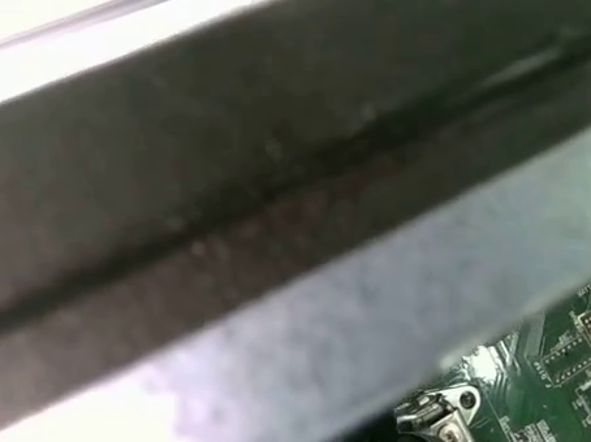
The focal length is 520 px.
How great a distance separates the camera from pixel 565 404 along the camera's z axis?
17.3 cm

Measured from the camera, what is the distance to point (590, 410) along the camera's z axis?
0.570 feet

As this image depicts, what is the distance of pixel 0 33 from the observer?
0.647 feet

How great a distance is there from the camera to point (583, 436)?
17.2 cm

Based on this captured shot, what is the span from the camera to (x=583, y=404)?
0.17m

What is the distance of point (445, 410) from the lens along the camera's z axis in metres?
0.17

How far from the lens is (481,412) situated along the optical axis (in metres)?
0.17

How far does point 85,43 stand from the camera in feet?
0.66
